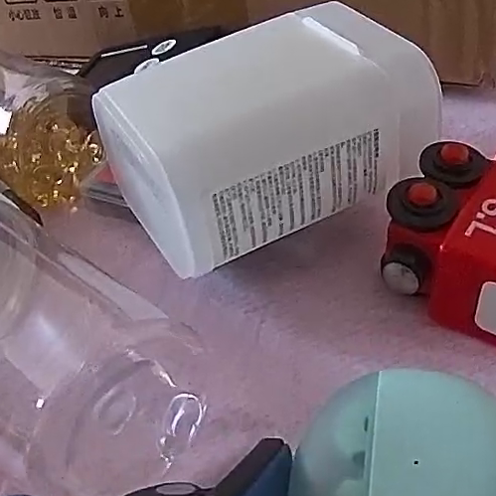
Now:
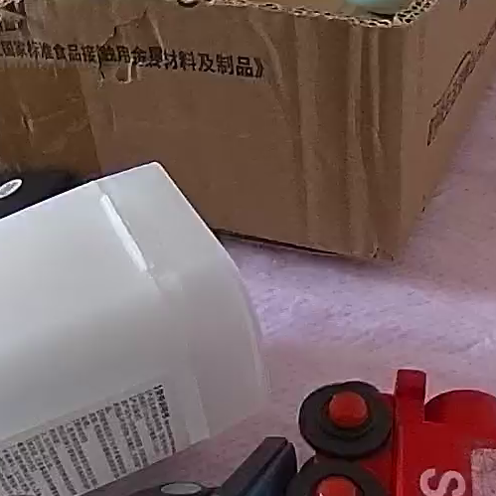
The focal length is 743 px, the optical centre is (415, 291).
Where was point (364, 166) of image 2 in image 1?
[475, 9]
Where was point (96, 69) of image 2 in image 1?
out of view
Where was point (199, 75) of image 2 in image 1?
out of view
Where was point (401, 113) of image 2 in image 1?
out of view
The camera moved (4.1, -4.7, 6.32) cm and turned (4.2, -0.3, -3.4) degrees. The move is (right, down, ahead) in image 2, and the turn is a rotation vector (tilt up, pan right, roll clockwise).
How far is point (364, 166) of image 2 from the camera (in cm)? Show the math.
Match in image 1: (475, 9)
Lens distortion: too large to triangulate
Depth ≈ 19.0 cm
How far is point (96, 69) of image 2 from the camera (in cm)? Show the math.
Match in image 1: out of view, so can't triangulate
Depth ≈ 19.1 cm
